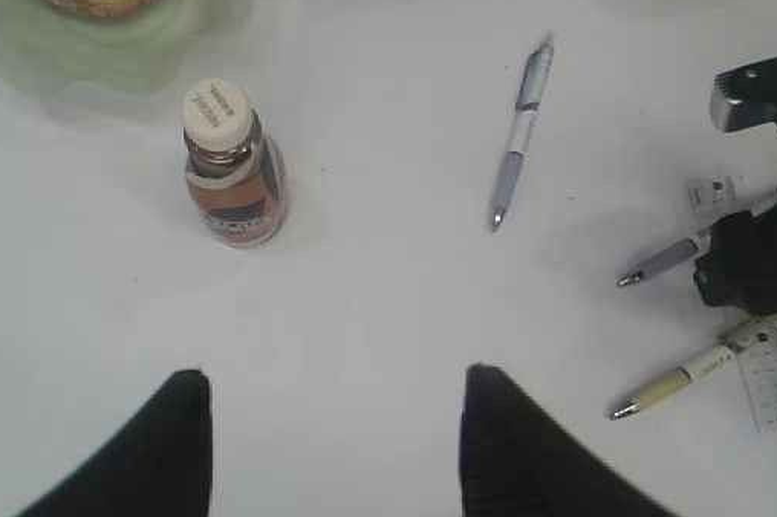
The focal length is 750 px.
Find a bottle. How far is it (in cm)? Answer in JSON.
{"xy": [234, 165], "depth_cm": 37.1}
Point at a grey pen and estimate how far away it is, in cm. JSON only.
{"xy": [540, 61], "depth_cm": 52.0}
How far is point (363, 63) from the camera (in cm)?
52.9
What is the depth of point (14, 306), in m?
0.483
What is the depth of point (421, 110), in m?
0.520
